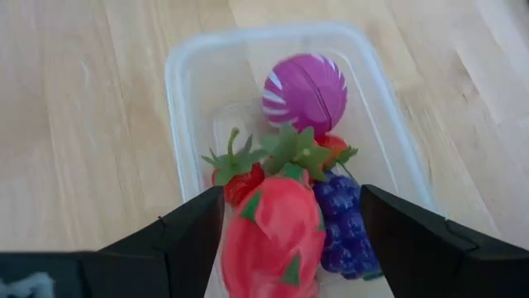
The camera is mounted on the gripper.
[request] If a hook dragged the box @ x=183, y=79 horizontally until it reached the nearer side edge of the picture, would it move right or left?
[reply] left
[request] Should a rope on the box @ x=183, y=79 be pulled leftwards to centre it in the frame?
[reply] no
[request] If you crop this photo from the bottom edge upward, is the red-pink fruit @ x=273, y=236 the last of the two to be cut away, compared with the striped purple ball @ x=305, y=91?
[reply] no
